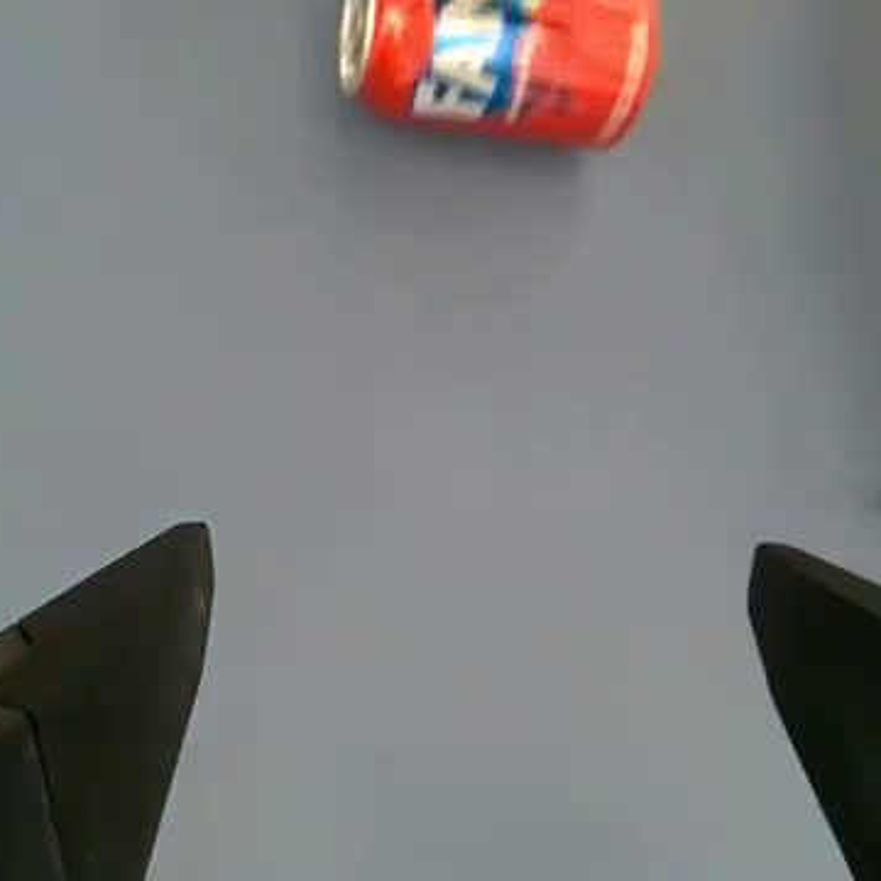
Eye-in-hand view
The gripper's vertical error to the red aluminium can near (507, 69), expressed in its own frame, is 0.082 m up.
The fingertips would draw level with the red aluminium can near (507, 69) after a forward move of 0.226 m.
The side-to-side move that centers the gripper on the red aluminium can near (507, 69) is 0.021 m right.
